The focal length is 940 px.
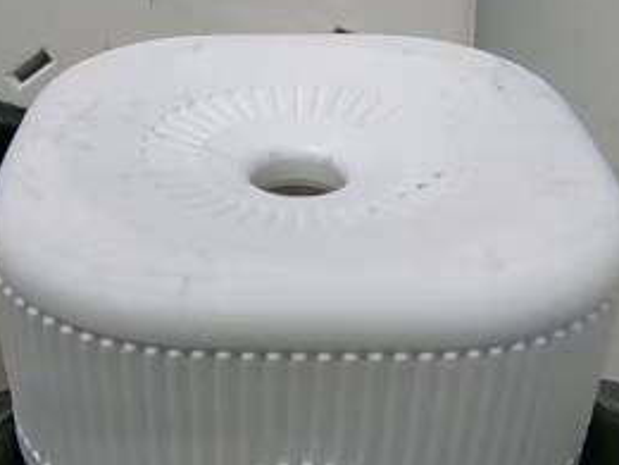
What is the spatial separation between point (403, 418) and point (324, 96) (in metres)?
0.04

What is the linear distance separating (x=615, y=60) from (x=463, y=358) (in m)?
0.13

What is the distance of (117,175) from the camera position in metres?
0.08

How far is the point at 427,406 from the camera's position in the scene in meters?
0.07

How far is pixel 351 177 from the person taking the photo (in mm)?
87

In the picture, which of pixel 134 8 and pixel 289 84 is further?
pixel 134 8

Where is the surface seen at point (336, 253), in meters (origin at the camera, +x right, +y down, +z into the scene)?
(0.002, 0.002, 0.074)

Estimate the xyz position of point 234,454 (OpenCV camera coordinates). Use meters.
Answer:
(-0.006, 0.018, 0.074)

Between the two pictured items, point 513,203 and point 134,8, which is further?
point 134,8

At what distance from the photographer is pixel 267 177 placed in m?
0.09

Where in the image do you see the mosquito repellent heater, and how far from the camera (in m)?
(301, 301), 0.070 m

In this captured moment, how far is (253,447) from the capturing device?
0.242 ft

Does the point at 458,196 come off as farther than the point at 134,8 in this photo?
No

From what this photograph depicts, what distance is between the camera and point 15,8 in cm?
15.0

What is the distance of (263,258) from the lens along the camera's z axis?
2.86 inches

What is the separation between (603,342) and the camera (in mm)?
81
